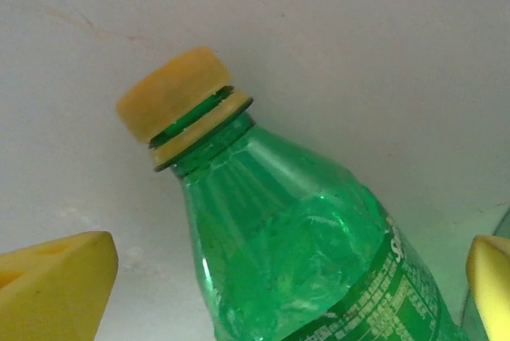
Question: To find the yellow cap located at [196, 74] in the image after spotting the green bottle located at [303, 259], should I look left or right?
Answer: left

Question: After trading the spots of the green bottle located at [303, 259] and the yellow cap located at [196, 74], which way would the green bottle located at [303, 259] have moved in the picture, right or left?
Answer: left

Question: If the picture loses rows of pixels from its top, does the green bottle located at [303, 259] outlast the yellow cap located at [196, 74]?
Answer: yes

